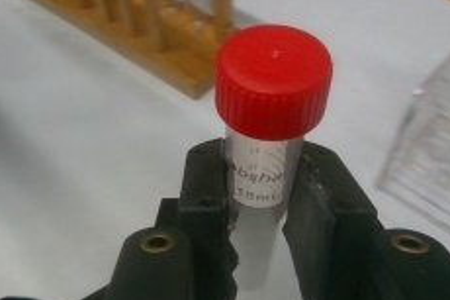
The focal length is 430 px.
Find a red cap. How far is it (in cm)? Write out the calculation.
Pixel: (272, 59)
Edges: (273, 26), (273, 140)
Apparent size = 140 - 26 = 114 px
True size ≈ 2.2 cm
Depth = focal length × true size / apparent size = 430 × 2.2 / 114 = 8.3 cm
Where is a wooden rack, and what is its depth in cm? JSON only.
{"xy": [169, 36], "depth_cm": 31.5}
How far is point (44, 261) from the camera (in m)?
0.220
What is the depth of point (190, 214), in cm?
7.5
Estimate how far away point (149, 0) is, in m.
0.274
